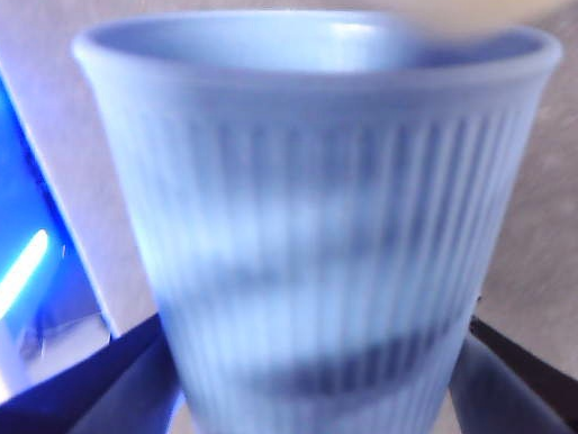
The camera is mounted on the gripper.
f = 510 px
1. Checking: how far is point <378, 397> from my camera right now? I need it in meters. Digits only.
0.086
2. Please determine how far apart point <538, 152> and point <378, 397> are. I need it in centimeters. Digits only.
20.1
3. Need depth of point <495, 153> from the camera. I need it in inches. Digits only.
2.6
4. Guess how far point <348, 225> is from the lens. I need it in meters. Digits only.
0.065
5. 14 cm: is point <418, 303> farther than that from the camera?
nope
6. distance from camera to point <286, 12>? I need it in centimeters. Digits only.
11.3
